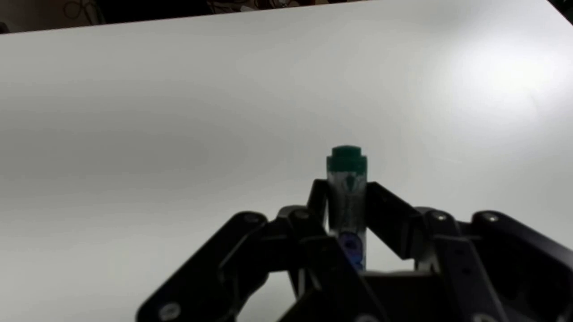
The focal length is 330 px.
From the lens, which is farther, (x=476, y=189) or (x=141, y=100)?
(x=476, y=189)

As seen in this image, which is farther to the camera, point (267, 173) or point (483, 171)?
point (483, 171)

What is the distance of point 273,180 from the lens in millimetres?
318

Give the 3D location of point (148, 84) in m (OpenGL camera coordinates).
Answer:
(-0.142, 0.080, -0.336)

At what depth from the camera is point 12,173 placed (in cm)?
26.7

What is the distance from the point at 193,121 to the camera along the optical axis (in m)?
0.33

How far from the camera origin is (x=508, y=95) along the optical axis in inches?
18.46

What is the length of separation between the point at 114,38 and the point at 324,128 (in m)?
0.24

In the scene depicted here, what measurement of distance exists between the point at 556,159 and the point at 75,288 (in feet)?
1.79

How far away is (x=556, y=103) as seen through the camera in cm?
48.7

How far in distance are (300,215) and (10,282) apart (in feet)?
0.78

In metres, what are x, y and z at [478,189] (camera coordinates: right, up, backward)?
(0.214, -0.030, -0.371)

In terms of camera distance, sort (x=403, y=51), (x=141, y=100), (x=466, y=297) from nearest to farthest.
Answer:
(x=466, y=297) → (x=141, y=100) → (x=403, y=51)

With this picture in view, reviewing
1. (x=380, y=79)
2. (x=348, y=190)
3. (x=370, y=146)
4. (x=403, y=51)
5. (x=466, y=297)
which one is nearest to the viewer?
(x=466, y=297)

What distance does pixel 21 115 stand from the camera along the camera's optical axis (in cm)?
29.1

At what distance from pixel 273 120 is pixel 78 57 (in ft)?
0.67

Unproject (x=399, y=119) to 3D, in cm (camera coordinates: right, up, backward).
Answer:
(13.4, 5.2, -39.6)

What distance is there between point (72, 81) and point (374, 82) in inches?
13.10

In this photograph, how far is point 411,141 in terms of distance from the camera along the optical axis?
1.257 ft

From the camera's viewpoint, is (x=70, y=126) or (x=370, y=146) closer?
(x=70, y=126)

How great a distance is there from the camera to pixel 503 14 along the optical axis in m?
0.57

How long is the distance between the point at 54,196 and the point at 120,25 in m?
0.20

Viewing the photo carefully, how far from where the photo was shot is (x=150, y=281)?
25.2cm
